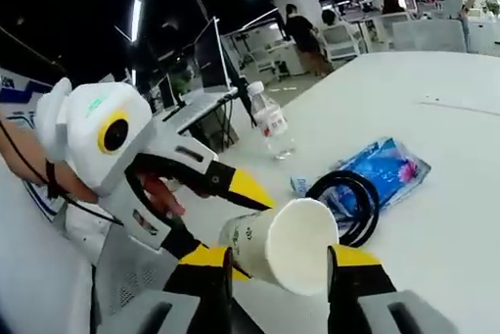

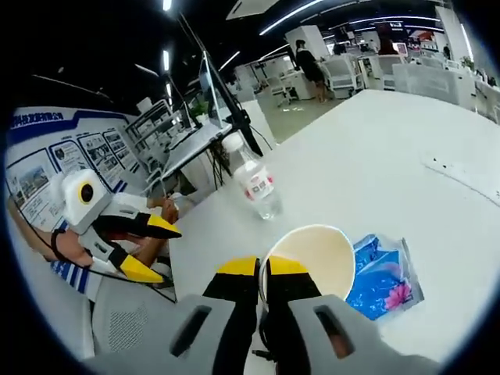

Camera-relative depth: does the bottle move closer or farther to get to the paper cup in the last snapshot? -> closer
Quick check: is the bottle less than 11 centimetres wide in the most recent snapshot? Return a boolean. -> true
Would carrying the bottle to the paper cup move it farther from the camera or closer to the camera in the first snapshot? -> closer
